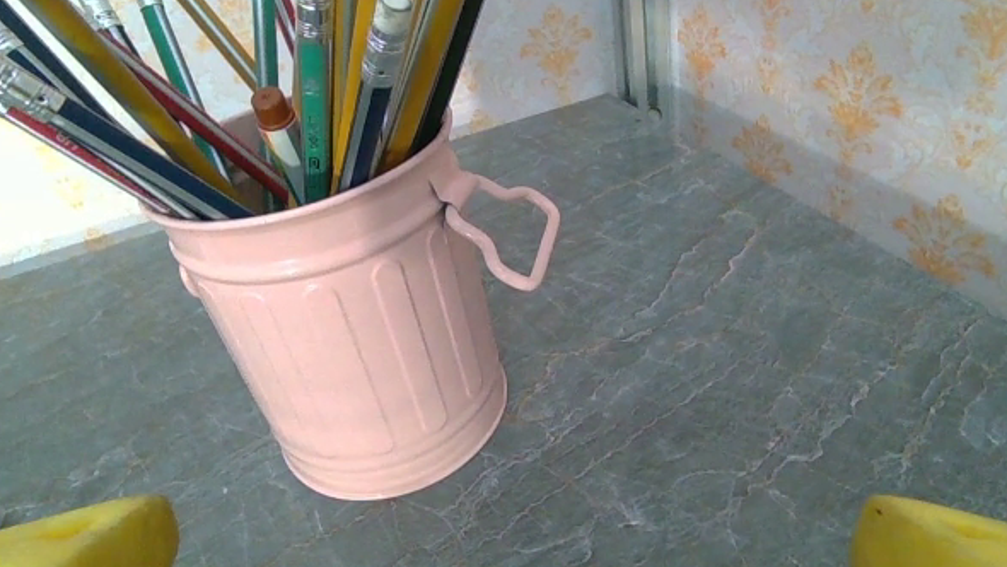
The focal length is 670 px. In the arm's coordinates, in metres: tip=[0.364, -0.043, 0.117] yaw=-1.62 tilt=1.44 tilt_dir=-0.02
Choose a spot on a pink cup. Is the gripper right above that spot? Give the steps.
Pink cup: pixel (371, 354)
Spot straight below the gripper: below the picture
Error right in the picture ≈ -0.050 m
Error up in the picture ≈ 0.094 m
Picture right, in the arm's axes = (cos(yaw), sin(yaw)) = (cos(-1.62), sin(-1.62)) = (-0.049, -0.999)
Picture up, in the arm's axes = (-sin(yaw), cos(yaw)) = (0.999, -0.049)
Move = error right × picture right + error up × picture up = -0.050 × (-0.049, -0.999) + 0.094 × (0.999, -0.049) = (0.096, 0.045) m
New position = tip + move = (0.364, -0.043) + (0.096, 0.045) = (0.460, 0.002) m
Distance to move = √(0.096² + 0.045²) = 0.106 m
Lined up (within 0.02 m)? 0.106 ≥ 0.02, so no
